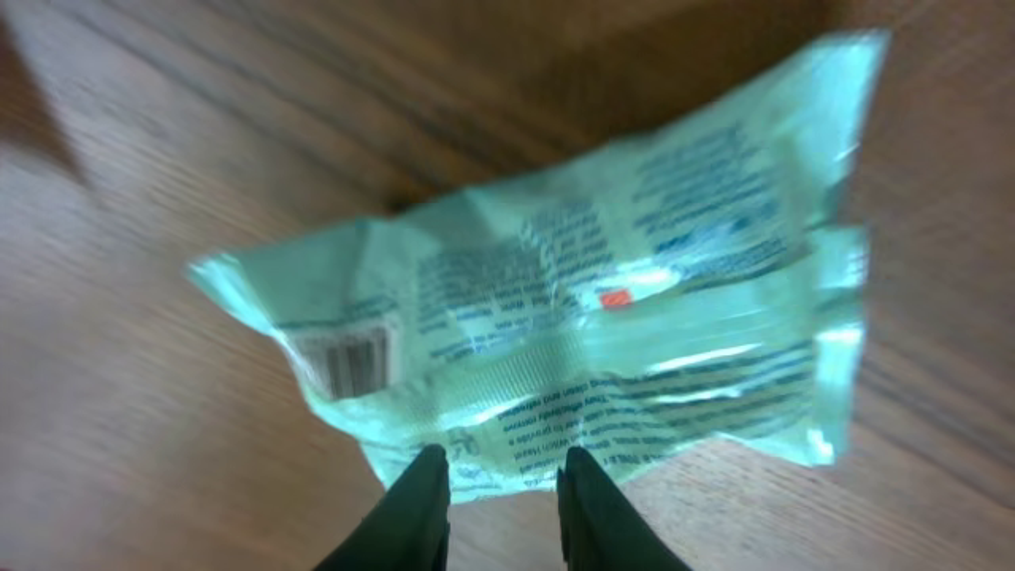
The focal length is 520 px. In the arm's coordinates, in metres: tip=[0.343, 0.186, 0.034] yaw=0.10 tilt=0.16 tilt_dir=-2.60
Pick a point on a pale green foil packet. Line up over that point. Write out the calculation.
Pale green foil packet: at (605, 306)
Spot straight below the gripper: (517, 393)
Offset right in the image ≈ 0.018 m
Offset up in the image ≈ 0.018 m
Image right, in the arm's axes = (cos(yaw), sin(yaw)) = (cos(0.10), sin(0.10)) = (0.995, 0.100)
Image up, in the arm's axes = (-sin(yaw), cos(yaw)) = (-0.100, 0.995)
Move = offset right × image right + offset up × image up = 0.018 × (0.995, 0.100) + 0.018 × (-0.100, 0.995) = (0.016, 0.020) m
Target = tip + move = (0.343, 0.186) + (0.016, 0.020) = (0.359, 0.206) m
Distance to move = √(0.016² + 0.020²) = 0.026 m
Lined up already (within 0.02 m)? 0.026 ≥ 0.02, so no
